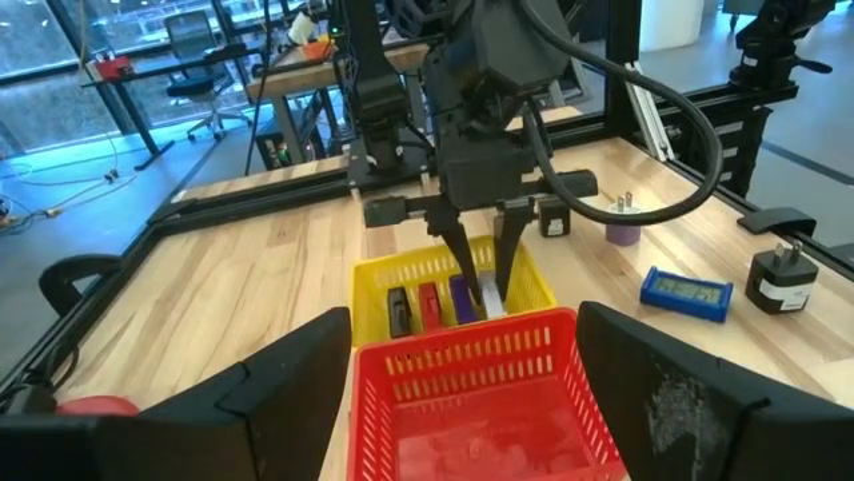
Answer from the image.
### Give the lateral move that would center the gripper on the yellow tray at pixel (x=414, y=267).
2.5 centimeters to the left, approximately.

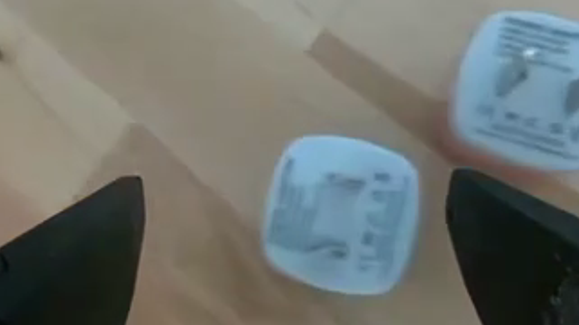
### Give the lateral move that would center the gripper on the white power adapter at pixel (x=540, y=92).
4.5 centimeters to the right, approximately.

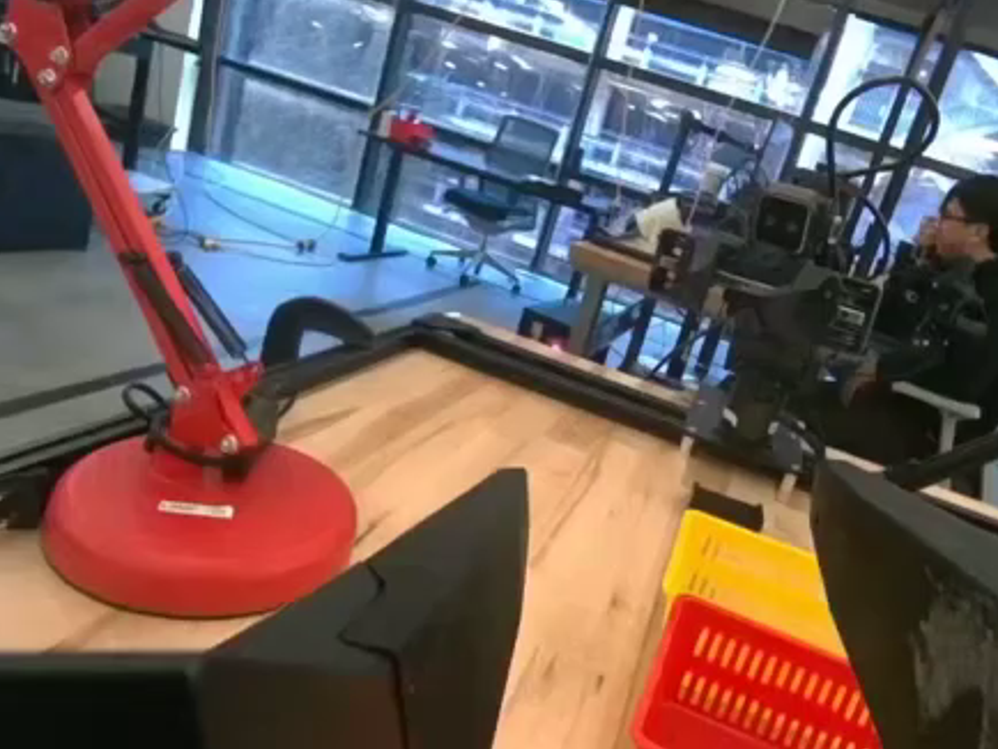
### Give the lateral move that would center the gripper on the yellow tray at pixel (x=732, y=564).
6.6 centimeters to the right, approximately.

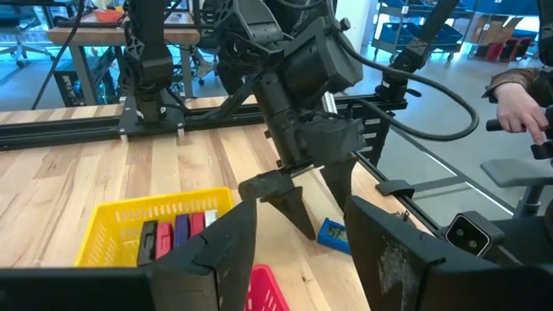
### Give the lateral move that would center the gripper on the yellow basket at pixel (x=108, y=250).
20.2 centimeters to the left, approximately.

